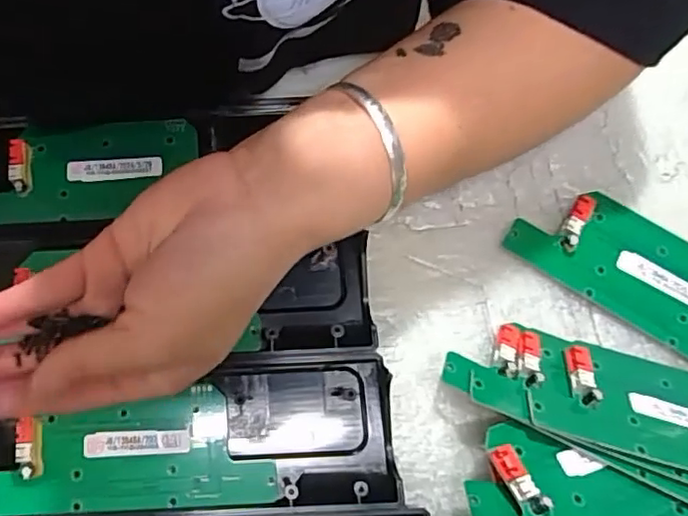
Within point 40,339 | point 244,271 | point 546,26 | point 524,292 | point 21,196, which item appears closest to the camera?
point 244,271

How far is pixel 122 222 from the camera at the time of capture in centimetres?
22.9

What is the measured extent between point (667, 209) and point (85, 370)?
0.30m

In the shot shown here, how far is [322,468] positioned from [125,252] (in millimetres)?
139

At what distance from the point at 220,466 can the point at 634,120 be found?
0.922ft

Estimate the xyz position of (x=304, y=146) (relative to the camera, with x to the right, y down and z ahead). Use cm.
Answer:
(-1.6, -4.1, 22.5)

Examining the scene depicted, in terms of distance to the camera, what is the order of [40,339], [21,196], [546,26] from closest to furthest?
[40,339] → [546,26] → [21,196]

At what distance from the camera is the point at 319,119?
0.23m

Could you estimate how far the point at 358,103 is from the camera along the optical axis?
235mm

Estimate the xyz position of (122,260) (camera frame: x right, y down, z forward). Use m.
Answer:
(-0.087, 0.001, 0.229)

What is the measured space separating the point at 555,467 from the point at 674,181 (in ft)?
0.55

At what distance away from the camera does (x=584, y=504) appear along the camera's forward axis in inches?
10.97

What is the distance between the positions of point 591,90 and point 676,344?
0.458 feet

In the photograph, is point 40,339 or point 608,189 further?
point 608,189

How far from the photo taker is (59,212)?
0.969 feet

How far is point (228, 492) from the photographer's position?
0.909 ft

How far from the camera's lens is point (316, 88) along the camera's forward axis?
0.34 metres

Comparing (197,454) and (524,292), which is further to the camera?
(524,292)

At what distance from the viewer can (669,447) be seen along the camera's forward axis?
0.966ft

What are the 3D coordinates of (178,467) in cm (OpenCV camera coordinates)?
(-7.7, 9.7, 27.6)

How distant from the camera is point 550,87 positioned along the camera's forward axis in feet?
0.86

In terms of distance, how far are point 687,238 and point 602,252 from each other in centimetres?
4.6

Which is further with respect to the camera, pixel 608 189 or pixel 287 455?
pixel 608 189
